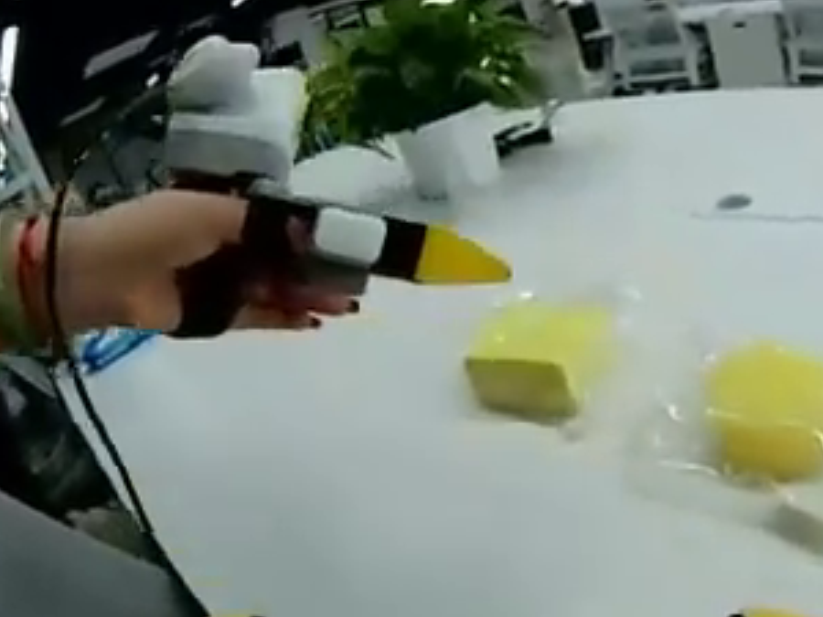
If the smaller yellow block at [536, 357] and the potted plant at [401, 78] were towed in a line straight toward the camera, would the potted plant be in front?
No.
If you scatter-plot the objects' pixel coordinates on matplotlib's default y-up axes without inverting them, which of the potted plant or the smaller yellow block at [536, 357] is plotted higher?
The smaller yellow block.
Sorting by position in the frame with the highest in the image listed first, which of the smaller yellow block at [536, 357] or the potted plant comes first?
The potted plant.
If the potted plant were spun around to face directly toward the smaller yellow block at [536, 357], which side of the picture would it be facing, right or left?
Right.
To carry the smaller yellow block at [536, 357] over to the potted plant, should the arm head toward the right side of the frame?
No.
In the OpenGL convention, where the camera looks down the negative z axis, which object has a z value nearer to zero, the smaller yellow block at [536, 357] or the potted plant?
The smaller yellow block.
